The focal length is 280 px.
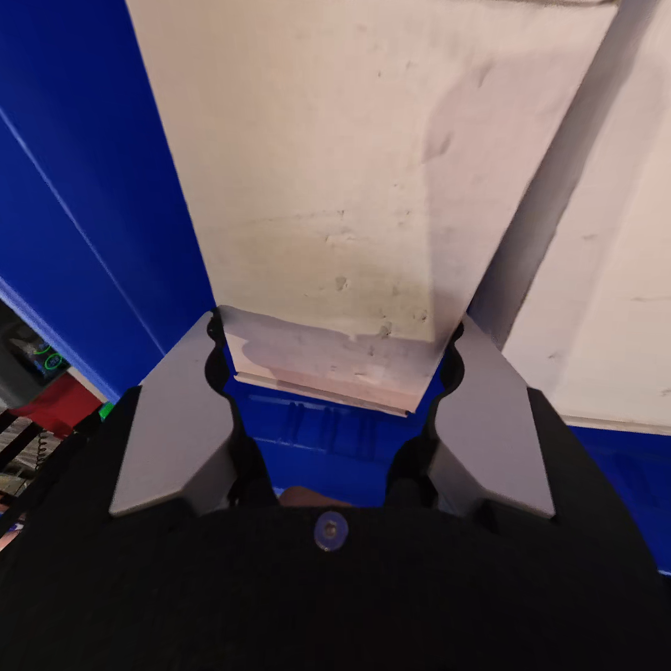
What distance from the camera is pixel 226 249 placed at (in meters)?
0.104

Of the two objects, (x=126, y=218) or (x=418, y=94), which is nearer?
(x=418, y=94)

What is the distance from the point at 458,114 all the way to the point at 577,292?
0.069 metres

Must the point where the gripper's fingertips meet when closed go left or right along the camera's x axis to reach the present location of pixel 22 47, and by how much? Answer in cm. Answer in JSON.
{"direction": "left", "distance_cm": 7.3}

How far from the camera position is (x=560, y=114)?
62 mm

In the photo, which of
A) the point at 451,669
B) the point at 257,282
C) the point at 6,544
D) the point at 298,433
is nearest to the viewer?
the point at 451,669

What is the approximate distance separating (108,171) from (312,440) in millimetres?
150

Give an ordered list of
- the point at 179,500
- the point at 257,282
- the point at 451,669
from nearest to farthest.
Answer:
the point at 451,669, the point at 179,500, the point at 257,282

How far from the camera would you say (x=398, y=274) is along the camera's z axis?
97 mm

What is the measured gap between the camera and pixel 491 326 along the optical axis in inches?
4.78

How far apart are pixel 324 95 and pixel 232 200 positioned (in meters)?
0.041

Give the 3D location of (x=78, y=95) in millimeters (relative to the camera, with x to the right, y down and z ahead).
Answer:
(-71, -66, 77)

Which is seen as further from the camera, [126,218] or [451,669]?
[126,218]

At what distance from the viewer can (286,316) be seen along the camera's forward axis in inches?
4.81

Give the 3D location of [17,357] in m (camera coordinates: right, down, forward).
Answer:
(-0.200, 0.014, 0.177)

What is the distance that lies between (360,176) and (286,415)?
14.3cm

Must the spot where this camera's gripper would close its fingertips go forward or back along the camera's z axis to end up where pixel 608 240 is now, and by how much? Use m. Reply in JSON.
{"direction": "back", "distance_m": 0.072}

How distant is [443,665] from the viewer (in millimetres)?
37

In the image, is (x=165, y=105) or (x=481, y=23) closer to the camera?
(x=481, y=23)

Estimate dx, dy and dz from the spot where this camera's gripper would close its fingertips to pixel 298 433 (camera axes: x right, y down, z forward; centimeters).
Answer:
(-2.2, 7.4, 1.8)

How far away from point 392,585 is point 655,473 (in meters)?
0.187

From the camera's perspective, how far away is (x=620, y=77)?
2.37 inches

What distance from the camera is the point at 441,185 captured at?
7.6 centimetres

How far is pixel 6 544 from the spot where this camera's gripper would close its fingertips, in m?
0.976

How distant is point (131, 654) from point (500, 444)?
7.6 cm

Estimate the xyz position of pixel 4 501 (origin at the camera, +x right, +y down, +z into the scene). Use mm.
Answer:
(-1942, 973, 1651)

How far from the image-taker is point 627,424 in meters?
0.131
